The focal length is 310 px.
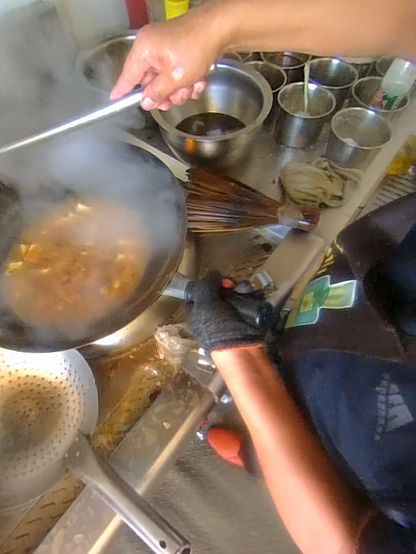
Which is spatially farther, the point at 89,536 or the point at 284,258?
the point at 284,258

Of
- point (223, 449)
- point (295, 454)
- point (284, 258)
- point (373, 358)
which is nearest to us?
point (373, 358)

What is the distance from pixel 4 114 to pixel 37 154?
6.8 cm

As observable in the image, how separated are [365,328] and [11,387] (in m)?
0.593

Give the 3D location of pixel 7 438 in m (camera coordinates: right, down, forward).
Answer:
(-0.346, 0.278, 0.528)

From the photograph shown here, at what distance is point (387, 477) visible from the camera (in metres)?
0.209

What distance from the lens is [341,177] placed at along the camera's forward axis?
0.753 m

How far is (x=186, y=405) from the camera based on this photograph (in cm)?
51.3

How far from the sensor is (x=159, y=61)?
0.337 metres

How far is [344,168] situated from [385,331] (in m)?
0.625

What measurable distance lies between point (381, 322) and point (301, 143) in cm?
70.4

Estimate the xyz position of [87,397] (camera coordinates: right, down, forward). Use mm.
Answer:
(-212, 213, 540)

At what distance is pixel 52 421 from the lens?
549 mm

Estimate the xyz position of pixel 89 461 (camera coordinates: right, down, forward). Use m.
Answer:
(-0.185, 0.286, 0.477)

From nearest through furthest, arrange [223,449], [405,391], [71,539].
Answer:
[405,391]
[71,539]
[223,449]

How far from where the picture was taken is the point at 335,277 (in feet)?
1.138

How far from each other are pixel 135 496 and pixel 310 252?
54.2cm

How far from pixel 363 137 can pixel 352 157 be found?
0.120 m

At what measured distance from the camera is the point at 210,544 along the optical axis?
1.063 meters

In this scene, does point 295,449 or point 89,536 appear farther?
point 89,536

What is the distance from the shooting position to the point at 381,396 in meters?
0.236

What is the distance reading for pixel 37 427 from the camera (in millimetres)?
544

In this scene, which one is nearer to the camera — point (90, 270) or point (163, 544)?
point (163, 544)
